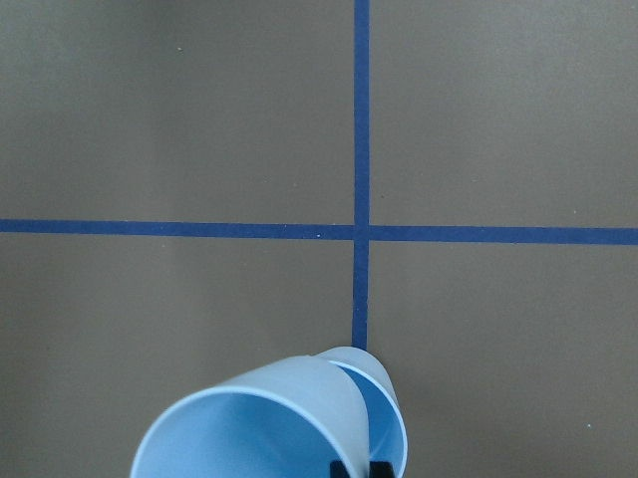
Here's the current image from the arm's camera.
### How far does pixel (13, 395) lie from the point of view of this shot (inches)?
13.7

### Estimate the distance from the camera to pixel (422, 29). Use inches.
11.6

### depth from camera for pixel (94, 105)
Use inches.
13.3

